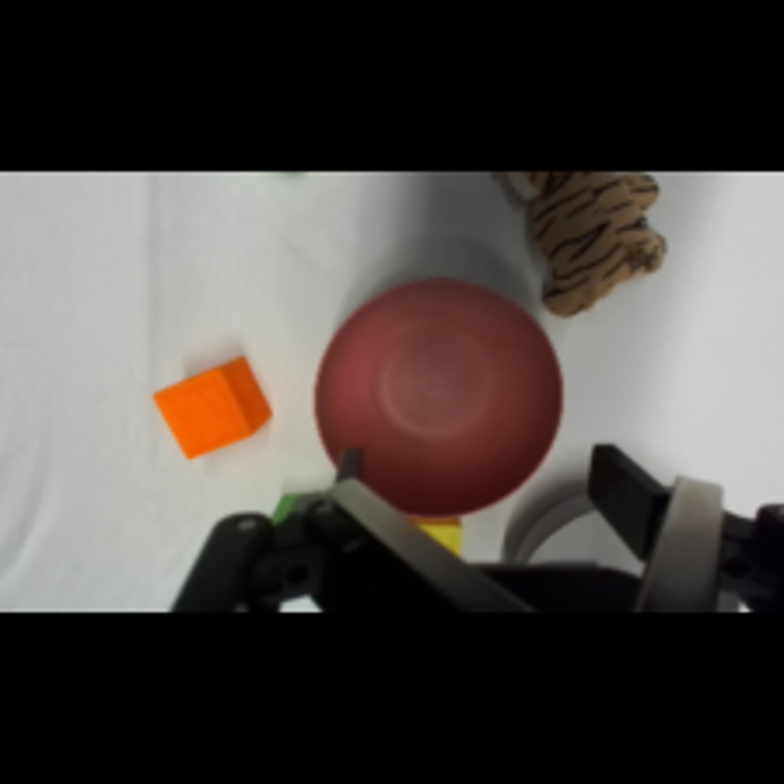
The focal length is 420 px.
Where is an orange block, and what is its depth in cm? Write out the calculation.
Pixel: (222, 407)
Opposite edges: (174, 429), (258, 387)
Size in the image = √((258 - 174)² + (429 - 387)²) = 94 px
Real size ≈ 6.9 cm
Depth = focal length × real size / size in the image = 420 × 6.9 / 94 = 30.8 cm
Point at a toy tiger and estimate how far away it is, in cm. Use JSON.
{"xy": [593, 236], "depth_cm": 26.0}
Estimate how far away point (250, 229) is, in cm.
32.6
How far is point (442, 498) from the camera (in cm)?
32.7
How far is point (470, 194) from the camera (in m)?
0.319
